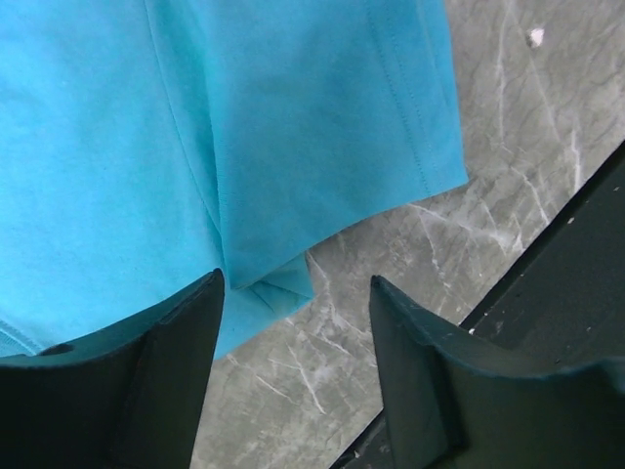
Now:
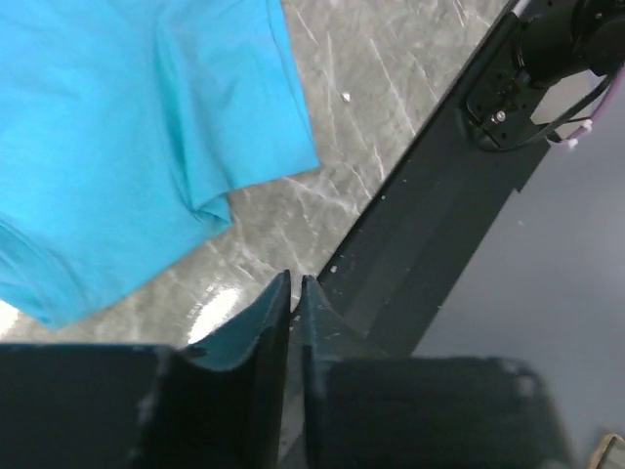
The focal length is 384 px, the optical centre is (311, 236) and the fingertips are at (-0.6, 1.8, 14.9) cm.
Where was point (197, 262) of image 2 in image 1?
[265, 338]
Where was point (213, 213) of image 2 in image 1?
[281, 286]
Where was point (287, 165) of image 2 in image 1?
[406, 189]
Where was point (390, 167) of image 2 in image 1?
[593, 167]
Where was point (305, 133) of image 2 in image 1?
[445, 123]
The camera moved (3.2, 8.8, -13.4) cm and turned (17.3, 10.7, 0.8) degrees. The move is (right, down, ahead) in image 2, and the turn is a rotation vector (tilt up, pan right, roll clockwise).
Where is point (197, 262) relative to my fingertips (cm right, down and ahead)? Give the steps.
Match in image 1: (265, 338)
Lens distortion: small
Corrected for the turn = (265, 338) rotated by (-17.3, -10.7, -0.8) degrees = (179, 488)
Disparity in y = 488 − 262 = 226 px
Pixels from centre = 488 − 236 = 252 px
Depth = (focal length × move down − pixels from centre × move ahead) / disparity = (384 × 8.8 − 252 × (-13.4)) / 226 = (3379.2 − (-3376.8)) / 226 = 6756 / 226 = 29.9 cm
Right of the camera = (x − centre x) × depth / focal length = (197 − 311) × 29.9 / 384 = -8.9 cm
Down from the camera = (y − centre y) × depth / focal length = (262 − 236) × 29.9 / 384 = 2.0 cm
From the fingertips = (right, down, depth) − fingertips = (-8.9, 2.0, 29.9) − (-0.6, 1.8, 14.9) = (-8.3, 0.2, 15.0) cm
Would closing now pinch that exact spot? no
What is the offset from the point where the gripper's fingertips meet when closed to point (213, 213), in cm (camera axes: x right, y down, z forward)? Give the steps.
Match in image 1: (281, 286)
Lens distortion: small
Corrected for the turn = (281, 286) rotated by (-17.3, -10.7, -0.8) degrees = (202, 418)
Disparity in y = 418 − 213 = 205 px
Pixels from centre = 418 − 236 = 182 px
Depth = (focal length × move down − pixels from centre × move ahead) / disparity = (384 × 8.8 − 182 × (-13.4)) / 205 = (3379.2 − (-2438.8)) / 205 = 5818 / 205 = 28.4 cm
Right of the camera = (x − centre x) × depth / focal length = (213 − 311) × 28.4 / 384 = -7.2 cm
Down from the camera = (y − centre y) × depth / focal length = (213 − 236) × 28.4 / 384 = -1.7 cm
From the fingertips = (right, down, depth) − fingertips = (-7.2, -1.7, 28.4) − (-0.6, 1.8, 14.9) = (-6.6, -3.5, 13.5) cm
Would closing now pinch that exact spot? no
